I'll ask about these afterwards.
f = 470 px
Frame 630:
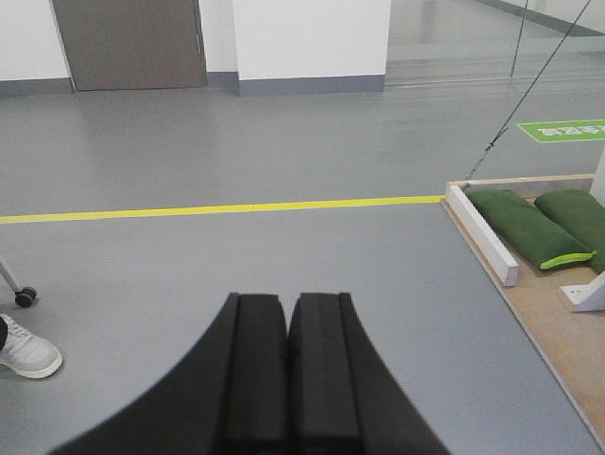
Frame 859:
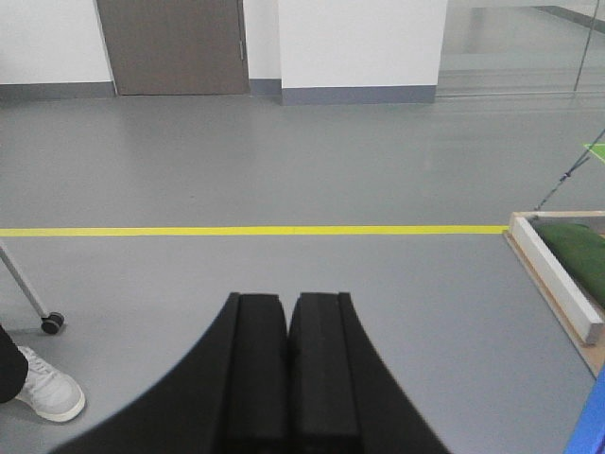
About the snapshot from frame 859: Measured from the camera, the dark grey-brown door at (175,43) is 3.02 metres away.
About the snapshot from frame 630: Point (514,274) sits 1.41 metres from the camera.
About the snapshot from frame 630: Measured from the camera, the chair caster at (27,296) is 1.40 metres away.
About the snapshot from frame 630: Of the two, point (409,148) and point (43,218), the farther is point (409,148).
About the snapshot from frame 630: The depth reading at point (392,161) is 2.20 metres.
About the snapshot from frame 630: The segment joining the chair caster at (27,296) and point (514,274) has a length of 1.44 metres.
